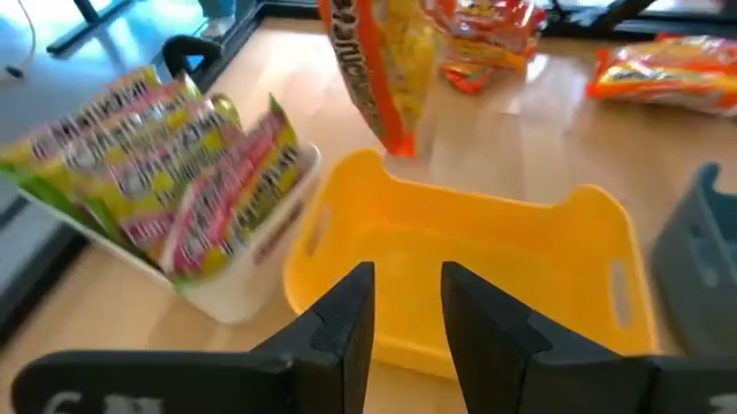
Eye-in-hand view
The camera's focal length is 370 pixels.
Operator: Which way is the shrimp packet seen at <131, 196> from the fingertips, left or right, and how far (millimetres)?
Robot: Roughly 167 mm to the left.
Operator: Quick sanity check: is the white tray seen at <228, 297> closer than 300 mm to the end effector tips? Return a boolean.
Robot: True
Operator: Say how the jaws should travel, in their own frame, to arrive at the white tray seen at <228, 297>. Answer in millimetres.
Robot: It's 105 mm to the left, 82 mm down and 114 mm forward.
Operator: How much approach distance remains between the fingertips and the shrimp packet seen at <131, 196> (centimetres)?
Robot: Around 13.2 cm forward.
